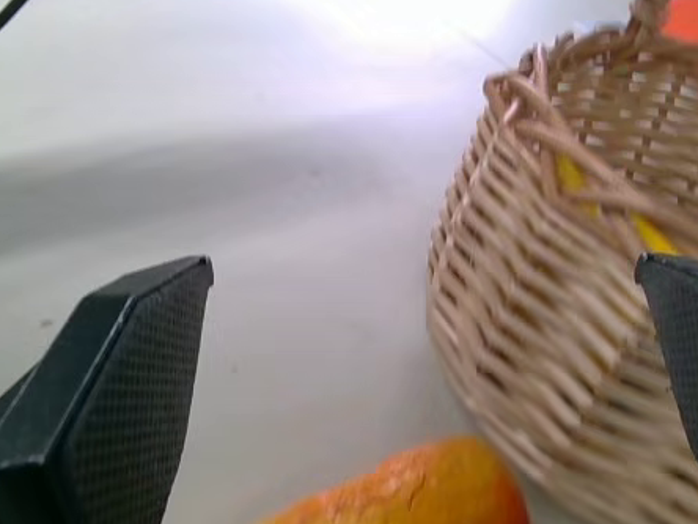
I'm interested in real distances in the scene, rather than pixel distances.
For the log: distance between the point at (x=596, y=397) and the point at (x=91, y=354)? 143 millimeters
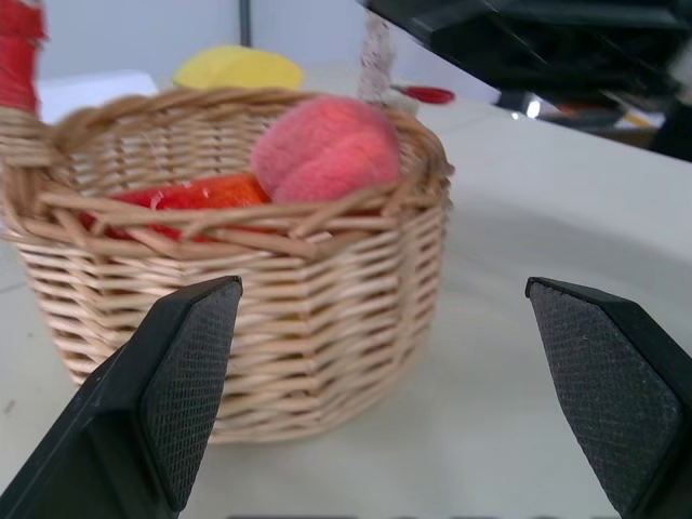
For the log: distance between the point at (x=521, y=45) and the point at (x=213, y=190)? 136 millimeters
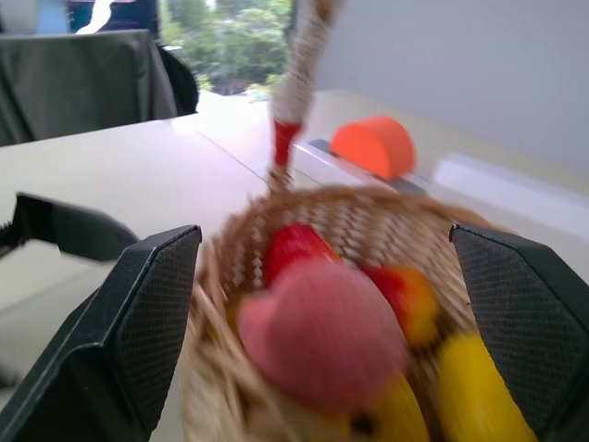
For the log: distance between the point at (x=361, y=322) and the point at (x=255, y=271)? 106 millimeters
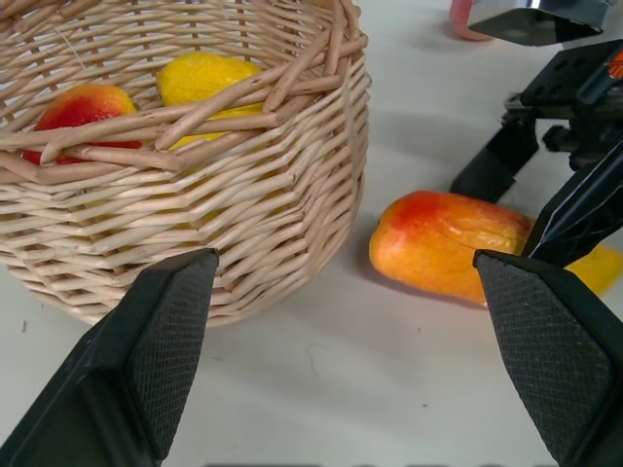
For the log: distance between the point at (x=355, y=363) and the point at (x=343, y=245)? 66 millimeters
